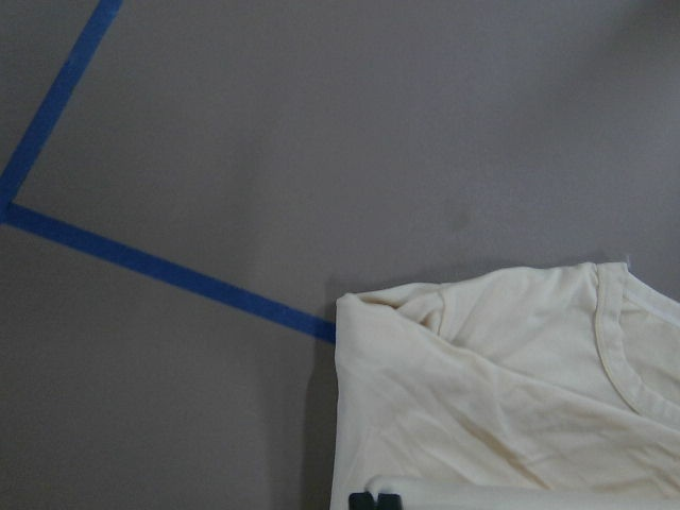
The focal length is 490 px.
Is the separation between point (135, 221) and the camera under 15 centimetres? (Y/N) N.
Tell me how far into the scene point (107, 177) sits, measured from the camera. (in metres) Around 0.242 metres.
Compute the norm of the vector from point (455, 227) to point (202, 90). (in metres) Roughly 0.160 metres in a straight line.
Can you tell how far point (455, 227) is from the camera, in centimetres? Depth: 29.0 centimetres.
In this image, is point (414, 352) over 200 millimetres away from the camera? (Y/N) Y.
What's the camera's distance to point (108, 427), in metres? 0.223 metres or so.
